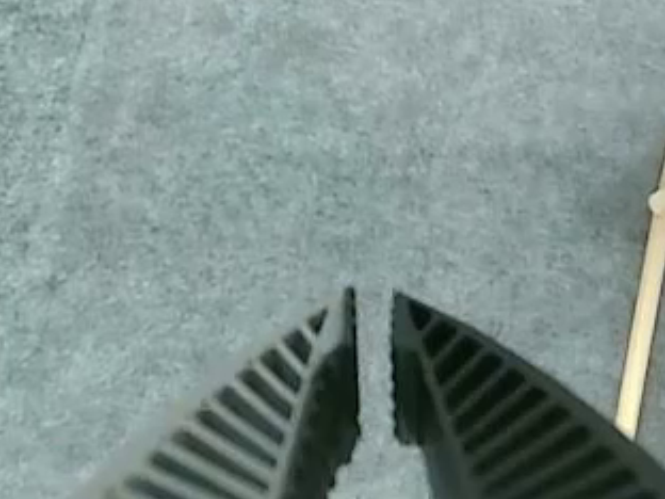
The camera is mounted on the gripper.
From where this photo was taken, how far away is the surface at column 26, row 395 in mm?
276
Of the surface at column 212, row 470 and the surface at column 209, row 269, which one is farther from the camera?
surface at column 209, row 269
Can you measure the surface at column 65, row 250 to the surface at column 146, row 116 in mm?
43
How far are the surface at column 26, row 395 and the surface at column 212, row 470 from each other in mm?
192
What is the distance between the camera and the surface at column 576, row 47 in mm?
258
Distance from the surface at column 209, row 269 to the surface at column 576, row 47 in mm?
118
